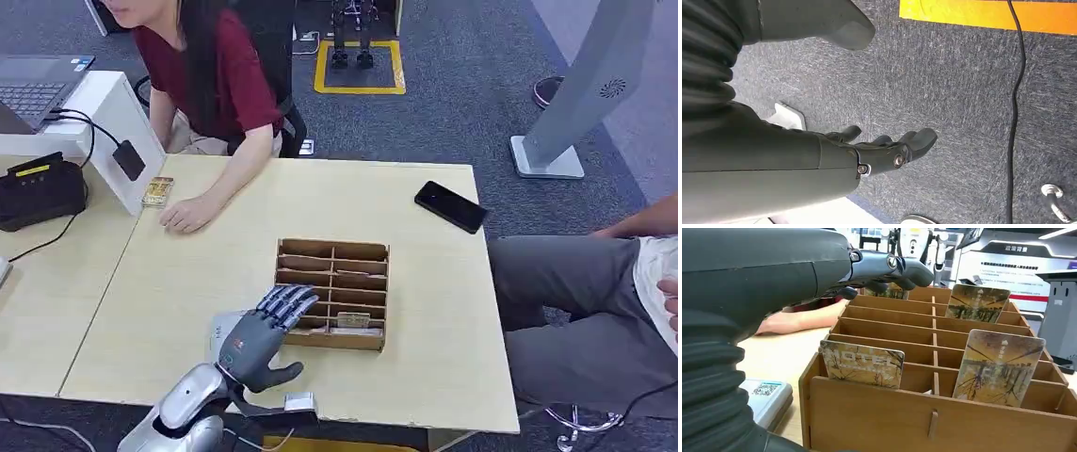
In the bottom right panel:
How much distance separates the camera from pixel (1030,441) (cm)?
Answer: 12.8
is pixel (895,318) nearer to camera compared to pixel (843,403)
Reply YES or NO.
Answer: NO
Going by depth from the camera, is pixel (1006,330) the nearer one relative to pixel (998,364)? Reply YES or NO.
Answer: NO
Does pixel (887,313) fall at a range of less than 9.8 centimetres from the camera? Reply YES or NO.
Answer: NO
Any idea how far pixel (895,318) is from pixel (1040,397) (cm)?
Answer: 13.8
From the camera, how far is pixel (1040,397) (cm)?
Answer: 14.7
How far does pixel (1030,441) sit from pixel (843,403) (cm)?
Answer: 12.7
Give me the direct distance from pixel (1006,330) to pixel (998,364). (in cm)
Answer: 7.2
